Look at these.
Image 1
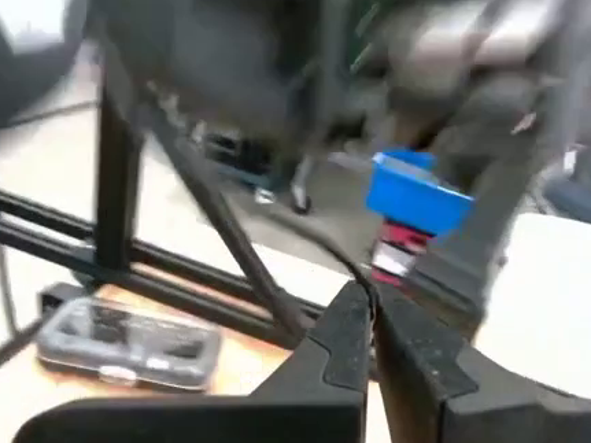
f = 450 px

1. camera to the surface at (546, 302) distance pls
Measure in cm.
144 centimeters
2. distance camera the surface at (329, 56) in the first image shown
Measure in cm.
12 centimeters
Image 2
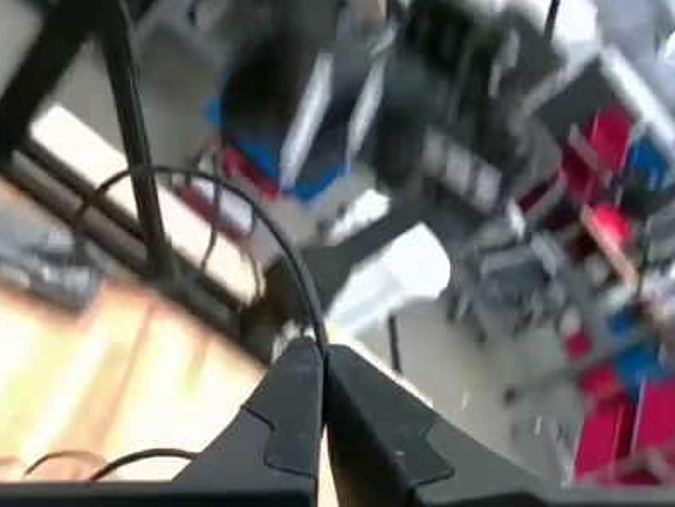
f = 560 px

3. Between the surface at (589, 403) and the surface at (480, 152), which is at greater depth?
the surface at (589, 403)
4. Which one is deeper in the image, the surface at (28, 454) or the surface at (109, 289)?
the surface at (109, 289)
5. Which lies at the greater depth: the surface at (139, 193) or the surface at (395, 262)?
the surface at (395, 262)
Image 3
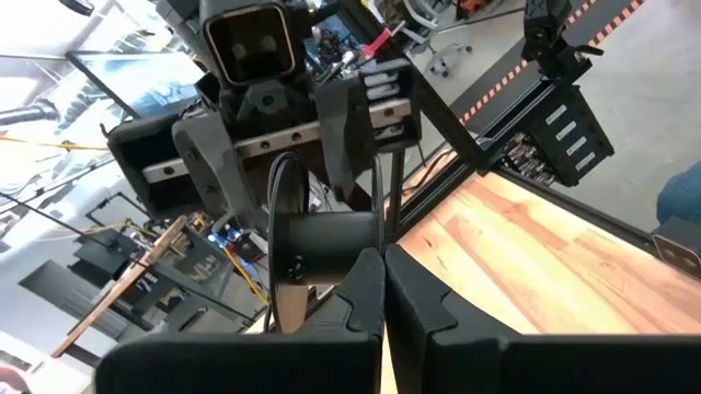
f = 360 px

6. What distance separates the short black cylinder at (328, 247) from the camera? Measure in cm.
13 centimeters
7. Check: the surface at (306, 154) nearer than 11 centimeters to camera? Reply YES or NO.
NO
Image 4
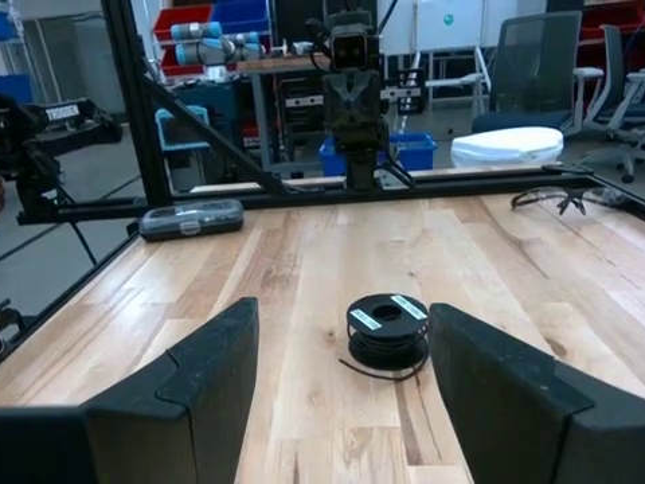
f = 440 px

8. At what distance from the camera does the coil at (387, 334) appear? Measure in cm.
34 centimeters
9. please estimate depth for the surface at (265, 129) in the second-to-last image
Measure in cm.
22 centimeters
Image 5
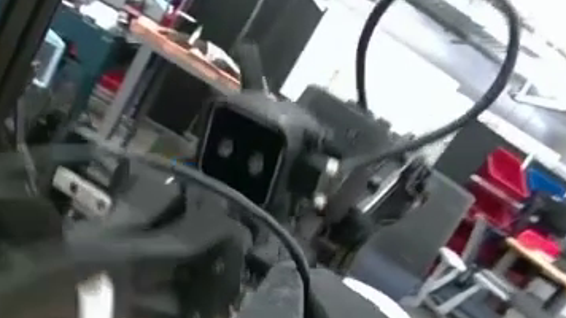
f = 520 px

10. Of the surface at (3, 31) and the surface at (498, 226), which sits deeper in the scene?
the surface at (498, 226)
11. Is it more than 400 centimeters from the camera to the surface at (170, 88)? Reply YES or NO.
NO
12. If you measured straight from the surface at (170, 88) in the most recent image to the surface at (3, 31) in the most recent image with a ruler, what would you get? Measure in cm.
292 centimeters
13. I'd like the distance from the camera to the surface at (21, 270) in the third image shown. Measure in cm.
417 centimeters
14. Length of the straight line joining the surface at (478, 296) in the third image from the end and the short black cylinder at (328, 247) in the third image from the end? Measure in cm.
44 centimeters
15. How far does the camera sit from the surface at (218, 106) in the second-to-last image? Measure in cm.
240 centimeters
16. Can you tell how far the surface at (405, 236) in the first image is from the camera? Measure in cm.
199 centimeters
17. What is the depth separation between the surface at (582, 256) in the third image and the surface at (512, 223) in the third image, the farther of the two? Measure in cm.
13 centimeters
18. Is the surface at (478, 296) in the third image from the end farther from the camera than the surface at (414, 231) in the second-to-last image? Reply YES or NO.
NO
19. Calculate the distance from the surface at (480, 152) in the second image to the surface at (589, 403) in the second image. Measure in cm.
342 centimeters
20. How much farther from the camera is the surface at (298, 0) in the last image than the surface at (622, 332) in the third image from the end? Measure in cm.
352 centimeters
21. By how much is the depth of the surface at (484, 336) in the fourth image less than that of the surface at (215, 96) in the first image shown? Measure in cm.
3 centimeters
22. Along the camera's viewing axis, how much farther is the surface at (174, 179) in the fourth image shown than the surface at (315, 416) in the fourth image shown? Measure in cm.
237 centimeters
